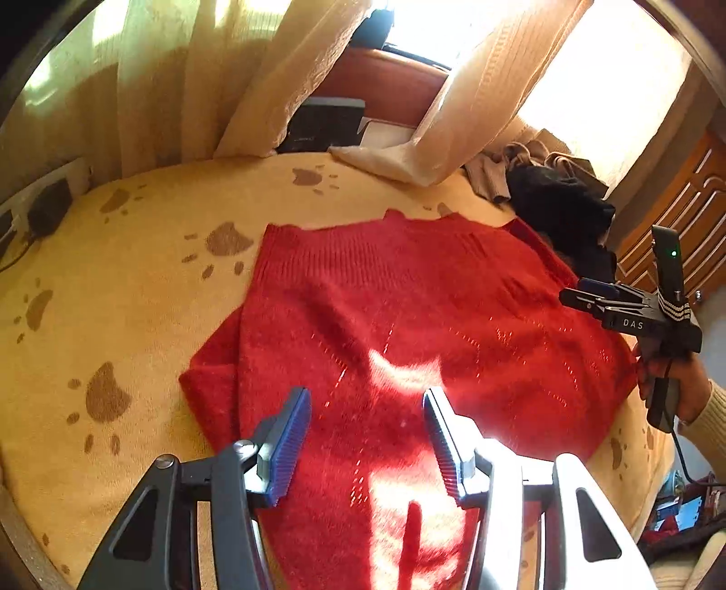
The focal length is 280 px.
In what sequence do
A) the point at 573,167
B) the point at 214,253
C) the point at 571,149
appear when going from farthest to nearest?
the point at 571,149 → the point at 573,167 → the point at 214,253

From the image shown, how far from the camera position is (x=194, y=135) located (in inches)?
8.84

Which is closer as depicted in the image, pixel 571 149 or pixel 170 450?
pixel 170 450

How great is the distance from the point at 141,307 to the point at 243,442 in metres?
0.160

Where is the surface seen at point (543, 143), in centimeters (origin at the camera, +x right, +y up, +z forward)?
(37.1, 36.6, 41.0)

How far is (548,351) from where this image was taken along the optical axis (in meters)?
0.222

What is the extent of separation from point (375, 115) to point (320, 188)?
0.532ft

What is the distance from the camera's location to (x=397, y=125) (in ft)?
1.142

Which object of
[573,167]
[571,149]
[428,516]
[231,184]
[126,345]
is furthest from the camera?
[571,149]

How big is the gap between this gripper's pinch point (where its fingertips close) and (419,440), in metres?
0.046

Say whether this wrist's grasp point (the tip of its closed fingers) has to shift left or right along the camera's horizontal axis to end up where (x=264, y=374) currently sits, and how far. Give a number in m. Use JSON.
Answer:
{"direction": "left", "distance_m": 0.054}

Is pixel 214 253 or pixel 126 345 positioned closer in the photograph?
pixel 126 345

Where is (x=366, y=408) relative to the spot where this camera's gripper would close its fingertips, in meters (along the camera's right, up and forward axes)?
(0.001, -0.014, 0.017)

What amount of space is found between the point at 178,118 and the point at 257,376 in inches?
11.67

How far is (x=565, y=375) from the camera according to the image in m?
0.210

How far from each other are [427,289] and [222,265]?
0.168 m

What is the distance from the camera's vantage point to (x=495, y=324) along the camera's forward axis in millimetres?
222

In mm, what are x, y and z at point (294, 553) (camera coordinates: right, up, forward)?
(-32, -108, 91)

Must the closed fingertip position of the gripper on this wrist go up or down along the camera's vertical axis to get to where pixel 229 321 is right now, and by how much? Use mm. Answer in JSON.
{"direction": "up", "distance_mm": 33}

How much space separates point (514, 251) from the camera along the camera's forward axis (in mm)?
307

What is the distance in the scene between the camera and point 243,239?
0.219m

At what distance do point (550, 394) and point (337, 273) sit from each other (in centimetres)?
19.9

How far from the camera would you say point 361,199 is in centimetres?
29.5

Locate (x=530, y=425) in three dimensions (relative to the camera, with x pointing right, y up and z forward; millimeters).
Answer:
(119, -77, 167)

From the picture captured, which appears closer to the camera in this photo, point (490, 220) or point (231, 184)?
point (231, 184)

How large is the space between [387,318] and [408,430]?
0.079 meters

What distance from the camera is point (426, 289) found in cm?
22.4
